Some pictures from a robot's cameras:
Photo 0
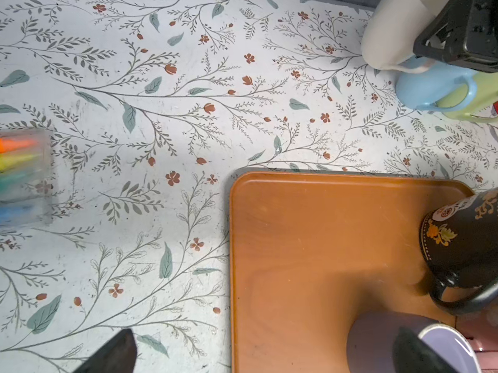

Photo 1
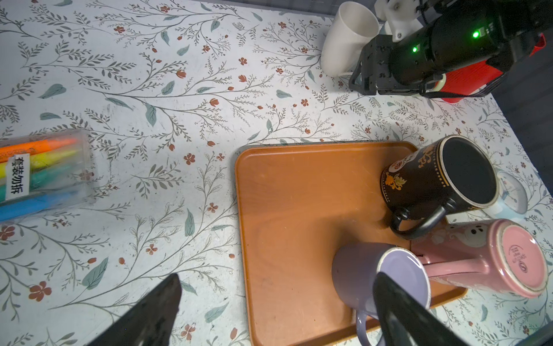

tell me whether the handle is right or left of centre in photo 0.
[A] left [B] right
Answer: [B]
